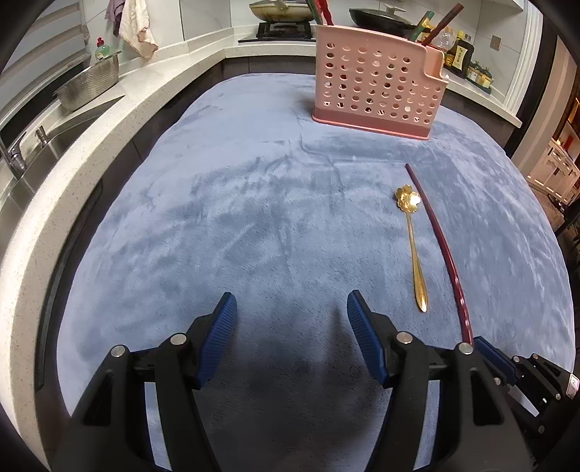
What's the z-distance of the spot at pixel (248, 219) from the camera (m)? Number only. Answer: 0.182
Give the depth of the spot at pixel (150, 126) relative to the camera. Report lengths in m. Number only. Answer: 0.312
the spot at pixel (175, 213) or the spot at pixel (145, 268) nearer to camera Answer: spot at pixel (145, 268)
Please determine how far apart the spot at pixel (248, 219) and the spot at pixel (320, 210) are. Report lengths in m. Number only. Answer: 0.061
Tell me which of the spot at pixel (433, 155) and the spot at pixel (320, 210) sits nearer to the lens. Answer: spot at pixel (320, 210)
